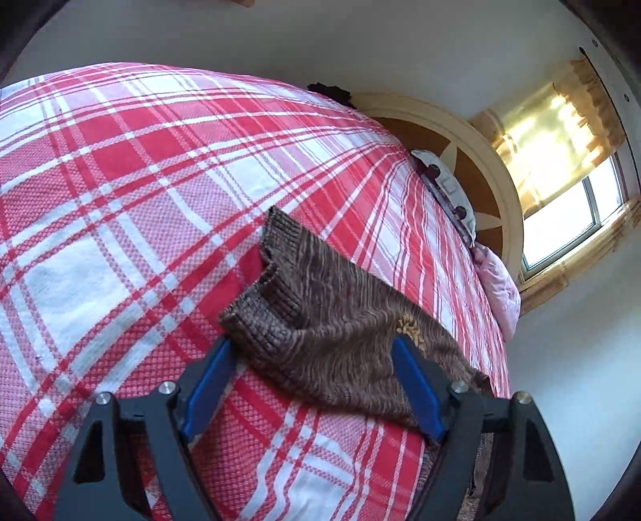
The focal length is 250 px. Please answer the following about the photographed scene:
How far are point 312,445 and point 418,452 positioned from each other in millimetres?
127

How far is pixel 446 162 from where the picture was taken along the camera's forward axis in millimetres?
1248

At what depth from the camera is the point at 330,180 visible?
26.7cm

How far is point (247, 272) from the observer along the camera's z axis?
13.0 cm

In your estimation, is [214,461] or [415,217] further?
[415,217]

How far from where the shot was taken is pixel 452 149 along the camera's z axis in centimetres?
118.9

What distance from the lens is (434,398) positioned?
70 mm

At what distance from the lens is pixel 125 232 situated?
8.5cm

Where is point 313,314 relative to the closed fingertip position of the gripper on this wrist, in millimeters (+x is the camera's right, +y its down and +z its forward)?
(1, -9, 20)

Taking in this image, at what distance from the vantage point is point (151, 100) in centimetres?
12.8

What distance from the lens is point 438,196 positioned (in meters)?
1.097

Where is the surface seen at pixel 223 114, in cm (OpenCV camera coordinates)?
(-8.4, -15.0, 18.6)

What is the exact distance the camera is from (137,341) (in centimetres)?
7.3

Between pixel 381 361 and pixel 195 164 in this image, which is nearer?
pixel 195 164

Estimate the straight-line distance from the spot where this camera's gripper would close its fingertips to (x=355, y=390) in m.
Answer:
0.054

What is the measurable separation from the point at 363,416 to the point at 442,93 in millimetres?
1715

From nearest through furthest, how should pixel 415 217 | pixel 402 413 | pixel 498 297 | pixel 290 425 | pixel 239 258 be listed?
pixel 290 425 → pixel 239 258 → pixel 402 413 → pixel 415 217 → pixel 498 297

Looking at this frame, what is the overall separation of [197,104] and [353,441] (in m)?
0.292

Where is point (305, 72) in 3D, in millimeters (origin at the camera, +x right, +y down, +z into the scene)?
(-48, -1384, 1276)

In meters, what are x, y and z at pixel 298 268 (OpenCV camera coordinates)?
(-0.009, -0.002, 0.160)

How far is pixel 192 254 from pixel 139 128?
0.105m

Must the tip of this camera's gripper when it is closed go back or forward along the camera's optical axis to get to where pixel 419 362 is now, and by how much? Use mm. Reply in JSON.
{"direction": "back", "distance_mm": 41}

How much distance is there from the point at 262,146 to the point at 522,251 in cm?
185.5

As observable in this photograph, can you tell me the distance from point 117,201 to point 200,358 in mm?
85

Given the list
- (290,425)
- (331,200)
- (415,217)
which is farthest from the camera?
(415,217)

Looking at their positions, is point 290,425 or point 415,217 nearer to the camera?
point 290,425

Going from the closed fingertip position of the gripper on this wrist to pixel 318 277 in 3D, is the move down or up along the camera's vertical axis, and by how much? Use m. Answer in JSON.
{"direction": "up", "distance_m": 0.031}
